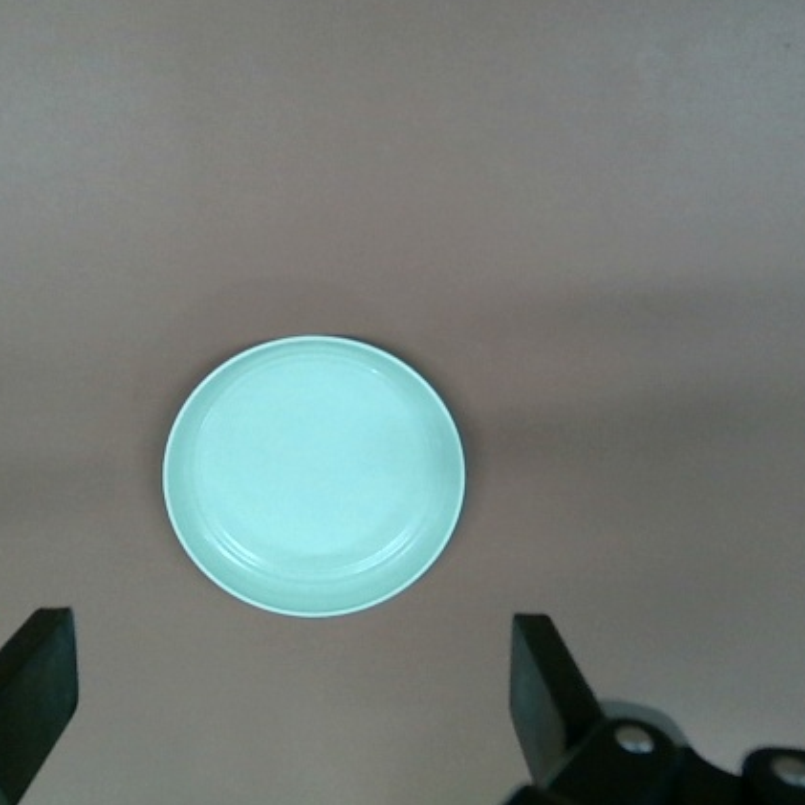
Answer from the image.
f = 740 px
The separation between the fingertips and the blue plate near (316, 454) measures 344 millimeters.
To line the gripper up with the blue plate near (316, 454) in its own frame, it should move 8 millimeters to the left and 44 millimeters down.
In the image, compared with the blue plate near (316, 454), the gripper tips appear lower.
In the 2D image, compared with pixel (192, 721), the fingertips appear higher.
